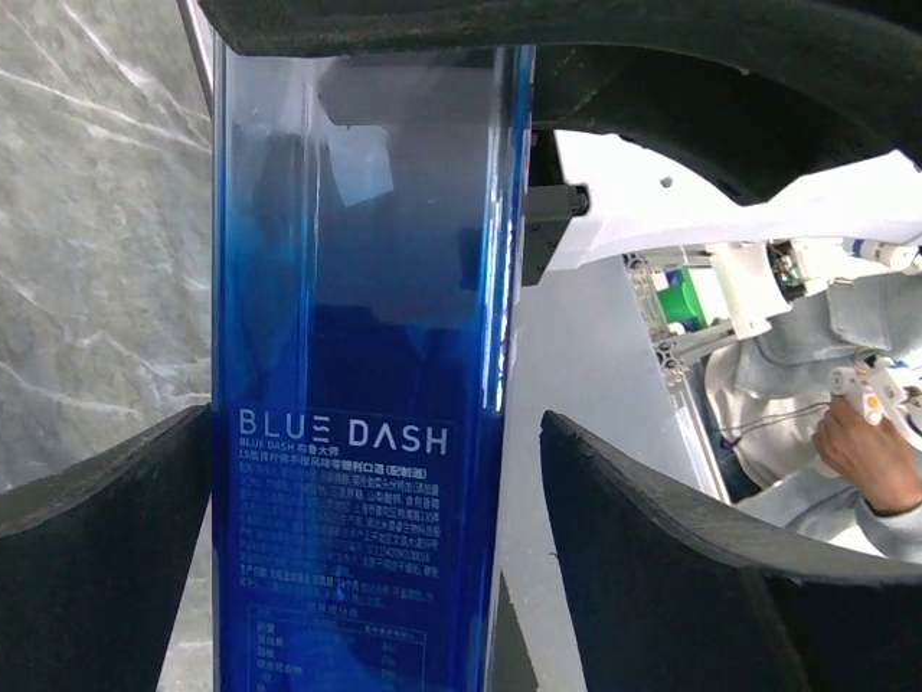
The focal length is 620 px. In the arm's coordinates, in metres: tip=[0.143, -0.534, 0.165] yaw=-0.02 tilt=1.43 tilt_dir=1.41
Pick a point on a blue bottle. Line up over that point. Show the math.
Blue bottle: at (372, 143)
Where the gripper would land: (135, 518)
Error right in the image ≈ -0.039 m (measured parallel to the ground, though from here the point appears right of the landing spot)
Error up in the image ≈ 0.031 m
Image right, in the arm's axes = (cos(yaw), sin(yaw)) = (cos(-0.02), sin(-0.02)) = (1.000, -0.020)
Image up, in the arm's axes = (-sin(yaw), cos(yaw)) = (0.020, 1.000)
Move = error right × image right + error up × image up = -0.039 × (1.000, -0.020) + 0.031 × (0.020, 1.000) = (-0.038, 0.032) m
Goal = tip + move = (0.143, -0.534) + (-0.038, 0.032) = (0.105, -0.502) m
Distance to move = √((-0.038)² + 0.032²) = 0.050 m
Lined up before moving (within 0.02 m)? 0.050 ≥ 0.02, so no
